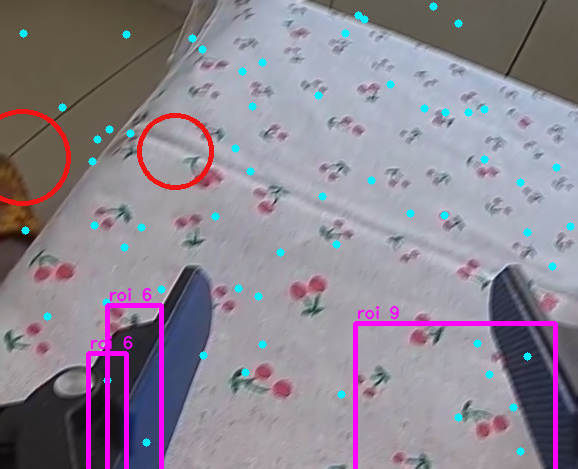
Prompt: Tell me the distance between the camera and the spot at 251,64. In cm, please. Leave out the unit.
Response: 28.8

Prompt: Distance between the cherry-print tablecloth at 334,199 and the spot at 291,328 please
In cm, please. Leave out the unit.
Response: 7.2

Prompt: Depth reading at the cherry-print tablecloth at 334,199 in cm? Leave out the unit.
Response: 23.7

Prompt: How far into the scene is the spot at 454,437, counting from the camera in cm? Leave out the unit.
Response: 17.2

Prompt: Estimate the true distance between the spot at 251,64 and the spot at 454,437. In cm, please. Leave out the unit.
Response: 21.6

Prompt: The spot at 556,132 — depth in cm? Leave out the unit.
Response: 33.2

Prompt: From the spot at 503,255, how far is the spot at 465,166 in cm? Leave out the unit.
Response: 6.2

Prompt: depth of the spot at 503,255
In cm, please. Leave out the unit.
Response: 24.0

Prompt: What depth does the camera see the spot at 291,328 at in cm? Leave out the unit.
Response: 18.7

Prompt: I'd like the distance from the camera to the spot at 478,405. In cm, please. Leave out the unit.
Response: 18.3

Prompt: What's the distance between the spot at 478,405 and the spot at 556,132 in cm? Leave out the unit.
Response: 22.9

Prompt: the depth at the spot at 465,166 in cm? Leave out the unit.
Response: 28.0

